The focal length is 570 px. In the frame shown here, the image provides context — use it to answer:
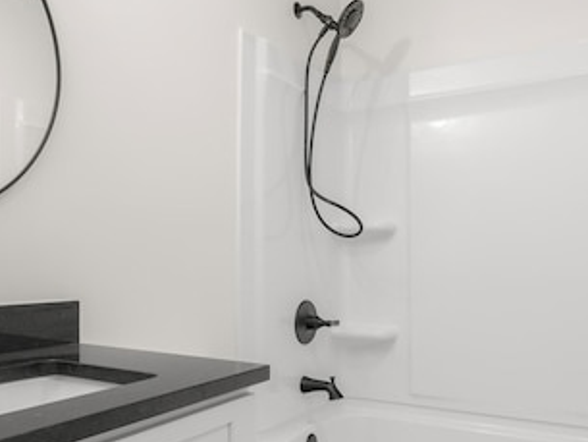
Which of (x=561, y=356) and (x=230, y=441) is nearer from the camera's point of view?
(x=230, y=441)

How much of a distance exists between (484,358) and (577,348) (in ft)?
1.09

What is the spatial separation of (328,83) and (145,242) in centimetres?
128

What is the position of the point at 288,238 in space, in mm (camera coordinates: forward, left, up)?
(2212, 22, -75)

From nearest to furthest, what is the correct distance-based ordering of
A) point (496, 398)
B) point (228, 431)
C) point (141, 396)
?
1. point (141, 396)
2. point (228, 431)
3. point (496, 398)

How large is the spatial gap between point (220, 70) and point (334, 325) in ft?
3.46

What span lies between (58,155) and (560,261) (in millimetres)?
1720

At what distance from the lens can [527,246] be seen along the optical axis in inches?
85.4

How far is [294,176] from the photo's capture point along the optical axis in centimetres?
229

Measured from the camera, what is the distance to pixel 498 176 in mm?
2258

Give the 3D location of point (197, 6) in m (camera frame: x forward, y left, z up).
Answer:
(1.89, 0.30, 0.65)

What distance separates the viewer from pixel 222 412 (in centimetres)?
95

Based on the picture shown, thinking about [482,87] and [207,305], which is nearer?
[207,305]

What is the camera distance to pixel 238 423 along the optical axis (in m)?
0.99

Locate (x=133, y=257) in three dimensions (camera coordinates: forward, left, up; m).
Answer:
(1.58, 0.44, -0.11)

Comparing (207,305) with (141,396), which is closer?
(141,396)

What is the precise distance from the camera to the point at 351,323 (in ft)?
8.28

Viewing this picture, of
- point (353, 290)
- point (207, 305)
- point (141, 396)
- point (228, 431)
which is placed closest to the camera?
point (141, 396)

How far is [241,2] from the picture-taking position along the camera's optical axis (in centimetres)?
209

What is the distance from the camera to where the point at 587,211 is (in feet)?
6.83

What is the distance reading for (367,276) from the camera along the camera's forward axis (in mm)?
2520

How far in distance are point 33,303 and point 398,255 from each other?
157 centimetres

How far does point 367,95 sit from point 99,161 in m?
1.42
